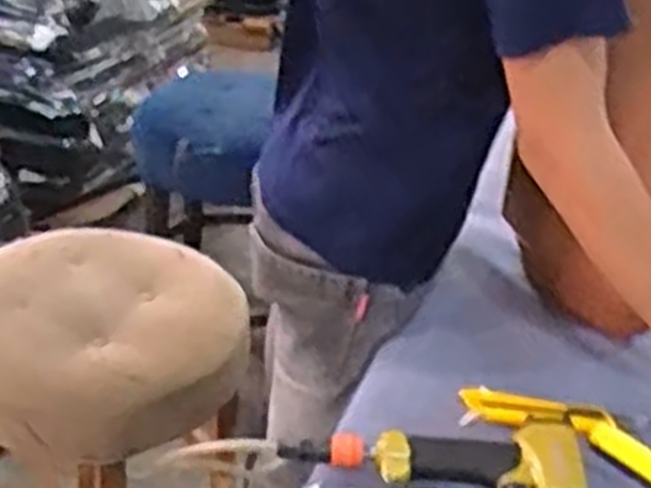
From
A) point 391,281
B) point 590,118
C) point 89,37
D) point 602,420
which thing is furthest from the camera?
point 89,37

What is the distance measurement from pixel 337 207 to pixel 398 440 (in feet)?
0.92

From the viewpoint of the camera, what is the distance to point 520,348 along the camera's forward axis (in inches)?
44.74

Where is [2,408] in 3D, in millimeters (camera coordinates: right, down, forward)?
(-452, 231, 1443)

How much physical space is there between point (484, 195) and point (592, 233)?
383 millimetres

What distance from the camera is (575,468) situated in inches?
36.42

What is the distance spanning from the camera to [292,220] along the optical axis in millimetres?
1144

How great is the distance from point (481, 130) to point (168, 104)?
1378 mm

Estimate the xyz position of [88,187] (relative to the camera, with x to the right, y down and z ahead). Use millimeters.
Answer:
(-645, -156, 2847)

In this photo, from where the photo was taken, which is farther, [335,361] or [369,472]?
[335,361]

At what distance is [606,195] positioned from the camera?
932mm

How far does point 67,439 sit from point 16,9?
141.8 cm

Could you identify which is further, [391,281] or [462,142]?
[391,281]

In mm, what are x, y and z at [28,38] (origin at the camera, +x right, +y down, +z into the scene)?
(-723, -502, 2543)

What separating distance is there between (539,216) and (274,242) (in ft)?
0.92

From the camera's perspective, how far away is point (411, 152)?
1031mm

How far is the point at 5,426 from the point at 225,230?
127.1 centimetres

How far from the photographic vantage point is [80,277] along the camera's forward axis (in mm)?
1562

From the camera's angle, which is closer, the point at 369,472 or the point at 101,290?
the point at 369,472

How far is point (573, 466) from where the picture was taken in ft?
3.04

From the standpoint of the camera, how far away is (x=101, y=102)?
111.63 inches

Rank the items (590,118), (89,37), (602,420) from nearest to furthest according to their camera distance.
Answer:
(590,118)
(602,420)
(89,37)

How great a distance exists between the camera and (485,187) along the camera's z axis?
4.328 ft
